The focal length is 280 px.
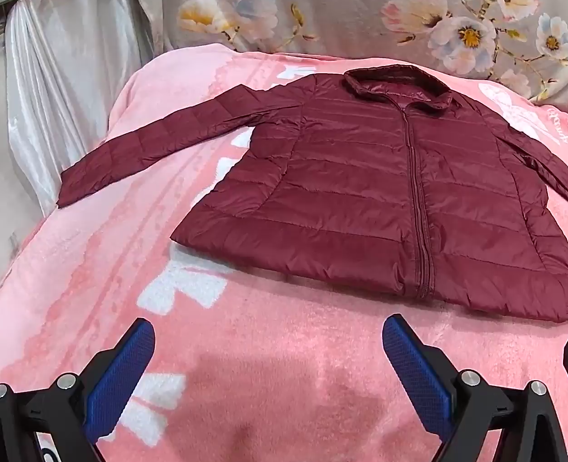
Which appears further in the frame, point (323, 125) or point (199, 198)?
point (323, 125)

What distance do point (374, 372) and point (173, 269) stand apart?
0.228 metres

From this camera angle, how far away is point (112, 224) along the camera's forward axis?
350 millimetres

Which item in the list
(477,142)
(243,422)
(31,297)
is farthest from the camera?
(477,142)

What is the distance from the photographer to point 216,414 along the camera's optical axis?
0.622 ft

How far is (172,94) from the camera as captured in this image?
549 millimetres

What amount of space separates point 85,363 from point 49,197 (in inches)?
15.01

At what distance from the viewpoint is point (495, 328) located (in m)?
0.209

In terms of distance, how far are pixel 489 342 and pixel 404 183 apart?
0.216 m

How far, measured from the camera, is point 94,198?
1.312 feet

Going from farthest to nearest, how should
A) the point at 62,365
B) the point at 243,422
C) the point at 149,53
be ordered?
the point at 149,53 > the point at 62,365 > the point at 243,422

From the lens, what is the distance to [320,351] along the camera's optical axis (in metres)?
0.223

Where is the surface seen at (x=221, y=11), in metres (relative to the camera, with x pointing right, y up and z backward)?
(-0.160, 0.603, -0.584)

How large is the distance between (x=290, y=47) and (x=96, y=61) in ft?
1.698

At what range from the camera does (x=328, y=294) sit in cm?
25.9

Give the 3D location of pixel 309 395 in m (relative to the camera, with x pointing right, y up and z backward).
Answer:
(0.022, -0.132, -0.199)

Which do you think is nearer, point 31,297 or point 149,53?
point 31,297

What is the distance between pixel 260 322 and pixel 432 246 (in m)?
0.181

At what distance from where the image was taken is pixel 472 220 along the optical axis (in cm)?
27.5

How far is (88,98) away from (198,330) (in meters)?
0.588

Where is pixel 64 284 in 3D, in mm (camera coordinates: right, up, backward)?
(-290, -69, -285)

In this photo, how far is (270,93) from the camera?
1.759 feet

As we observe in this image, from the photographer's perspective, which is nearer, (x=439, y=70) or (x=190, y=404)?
(x=190, y=404)
